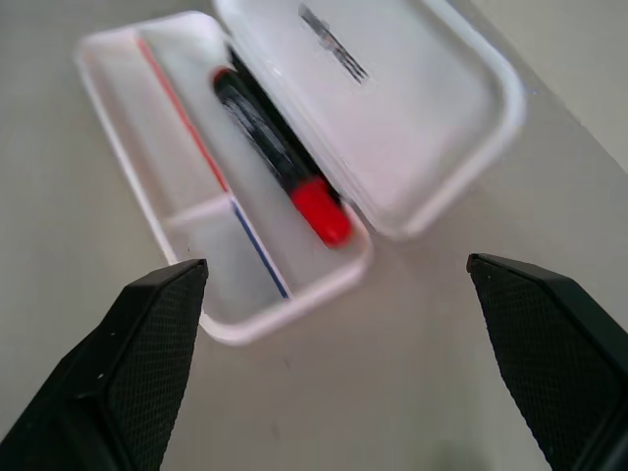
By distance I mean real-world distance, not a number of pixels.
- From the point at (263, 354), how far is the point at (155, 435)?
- 0.092 metres
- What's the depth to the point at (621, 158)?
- 0.230 metres
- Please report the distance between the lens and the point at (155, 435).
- 0.068 metres
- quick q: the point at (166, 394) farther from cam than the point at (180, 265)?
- no
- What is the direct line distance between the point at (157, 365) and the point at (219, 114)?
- 0.182 metres
